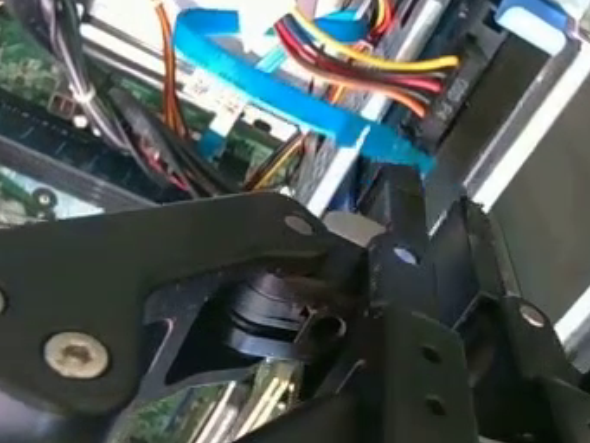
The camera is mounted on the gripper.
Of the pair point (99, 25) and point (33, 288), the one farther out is point (99, 25).
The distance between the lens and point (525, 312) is 0.12 m.
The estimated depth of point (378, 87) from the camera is 0.17 m.
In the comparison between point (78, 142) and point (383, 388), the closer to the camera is point (383, 388).
